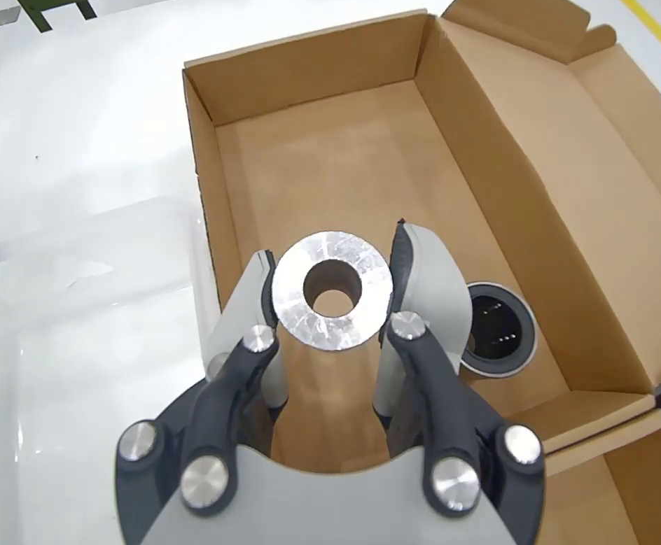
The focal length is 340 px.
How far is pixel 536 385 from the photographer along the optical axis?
0.224 meters

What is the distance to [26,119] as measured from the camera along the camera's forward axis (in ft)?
1.087

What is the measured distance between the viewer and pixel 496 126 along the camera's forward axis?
22.3cm

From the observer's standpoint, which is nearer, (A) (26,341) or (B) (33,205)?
(A) (26,341)

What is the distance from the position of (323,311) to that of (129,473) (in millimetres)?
186

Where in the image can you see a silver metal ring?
(365,289)

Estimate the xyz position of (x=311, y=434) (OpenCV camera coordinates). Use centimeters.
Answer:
(-1.3, 10.6, 22.4)

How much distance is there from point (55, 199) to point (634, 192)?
1.703 ft

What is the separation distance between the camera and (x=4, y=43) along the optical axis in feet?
3.900

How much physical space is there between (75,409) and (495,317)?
28.8cm

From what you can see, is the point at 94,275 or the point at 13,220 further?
the point at 13,220

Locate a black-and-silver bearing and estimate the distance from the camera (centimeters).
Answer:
(498, 330), 18.2 centimeters

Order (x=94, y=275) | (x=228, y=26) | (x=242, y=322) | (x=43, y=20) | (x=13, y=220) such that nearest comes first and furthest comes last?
(x=242, y=322), (x=94, y=275), (x=13, y=220), (x=228, y=26), (x=43, y=20)

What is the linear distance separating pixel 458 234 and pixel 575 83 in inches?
9.52

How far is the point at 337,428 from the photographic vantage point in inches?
8.87

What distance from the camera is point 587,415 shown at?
0.548ft

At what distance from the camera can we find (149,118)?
0.321m

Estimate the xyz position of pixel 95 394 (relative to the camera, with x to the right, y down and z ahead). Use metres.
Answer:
(-0.169, 0.087, 0.245)

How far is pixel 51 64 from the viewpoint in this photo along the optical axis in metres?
0.354
